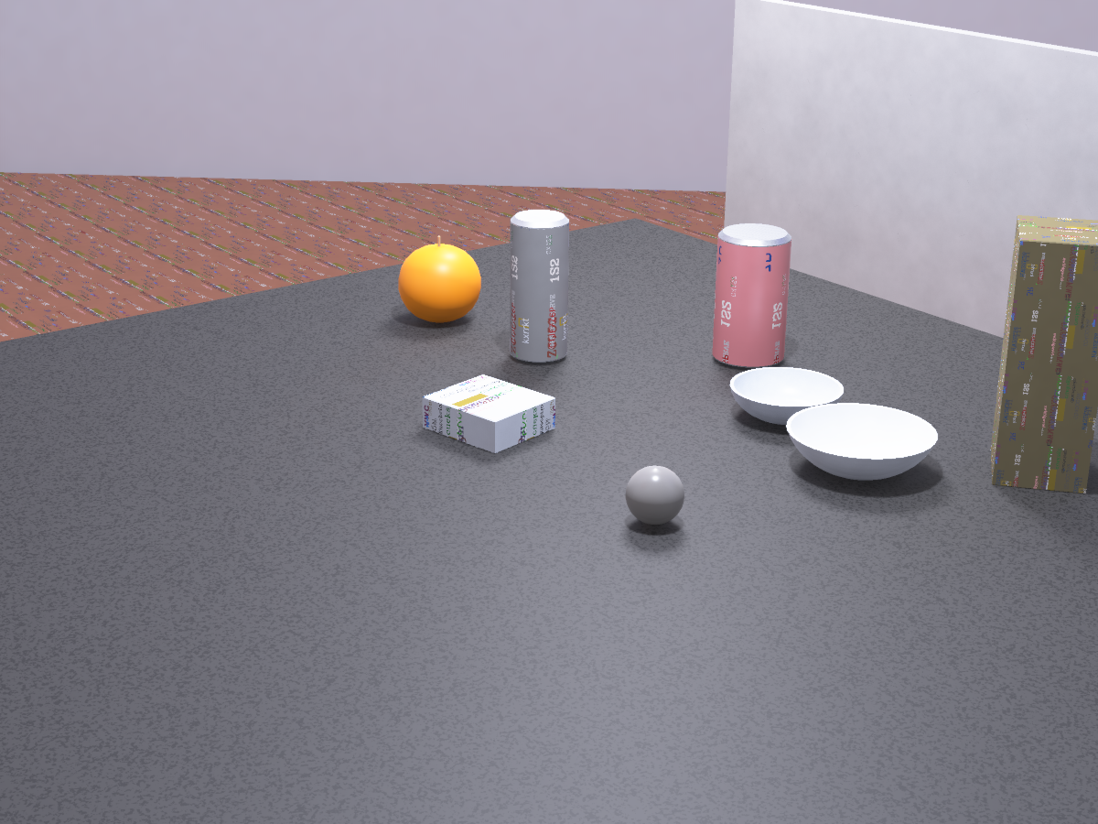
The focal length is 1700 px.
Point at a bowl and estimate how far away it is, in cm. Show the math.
Location: (861, 439)
Edge pixels: (791, 438), (932, 446)
Span in the image = sqrt((932 - 791)^2 + (446 - 438)^2) = 141 px
Actual span: about 11.0 cm
Depth = focal length * actual span / span in the image = 1700 * 11.0 / 141 = 132.6 cm
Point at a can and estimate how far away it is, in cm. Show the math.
Location: (539, 287)
Edge pixels: (539, 210), (539, 363)
Span in the image = 363 - 210 = 153 px
Actual span: about 13.9 cm
Depth = focal length * actual span / span in the image = 1700 * 13.9 / 153 = 154.4 cm
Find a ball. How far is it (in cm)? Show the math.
Location: (654, 494)
Edge pixels: (655, 466), (655, 524)
Span in the image = 524 - 466 = 58 px
Actual span: about 4.1 cm
Depth = focal length * actual span / span in the image = 1700 * 4.1 / 58 = 120.2 cm
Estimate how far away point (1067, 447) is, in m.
1.28
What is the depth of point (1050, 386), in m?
1.27
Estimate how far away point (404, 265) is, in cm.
164.3
